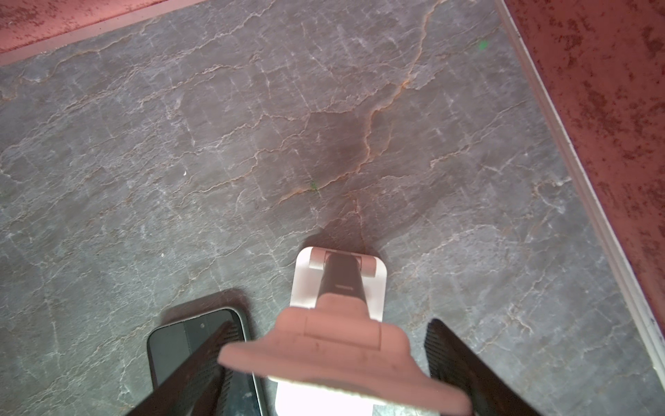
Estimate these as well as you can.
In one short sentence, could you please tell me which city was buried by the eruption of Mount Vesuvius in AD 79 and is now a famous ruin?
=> Pompeii was buried by the eruption of Mount Vesuvius in AD 79.
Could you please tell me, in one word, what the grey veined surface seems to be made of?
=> Stone
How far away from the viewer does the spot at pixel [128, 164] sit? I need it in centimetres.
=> 19.3 cm.
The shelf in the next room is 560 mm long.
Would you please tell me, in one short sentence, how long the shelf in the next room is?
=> The shelf in the next room is 560 mm long.
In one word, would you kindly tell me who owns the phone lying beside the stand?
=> Unknown
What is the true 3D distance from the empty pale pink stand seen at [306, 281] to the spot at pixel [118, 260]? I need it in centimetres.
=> 14.9 cm.
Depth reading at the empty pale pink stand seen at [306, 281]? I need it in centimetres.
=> 17.2 cm.
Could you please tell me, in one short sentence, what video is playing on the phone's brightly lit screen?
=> No video is playing, as the phone's screen is dark.
